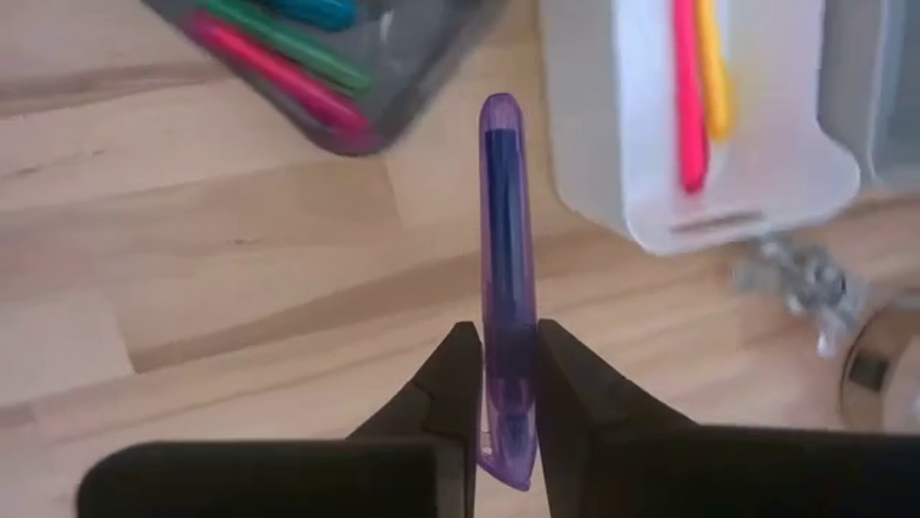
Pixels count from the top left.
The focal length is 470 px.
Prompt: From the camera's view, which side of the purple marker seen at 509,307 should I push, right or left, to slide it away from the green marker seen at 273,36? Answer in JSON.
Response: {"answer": "left"}

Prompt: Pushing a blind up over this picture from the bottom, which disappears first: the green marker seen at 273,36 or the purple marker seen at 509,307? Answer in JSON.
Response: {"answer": "the purple marker"}

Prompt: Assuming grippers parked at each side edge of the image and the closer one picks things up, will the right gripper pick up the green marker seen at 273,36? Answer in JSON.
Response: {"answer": "no"}

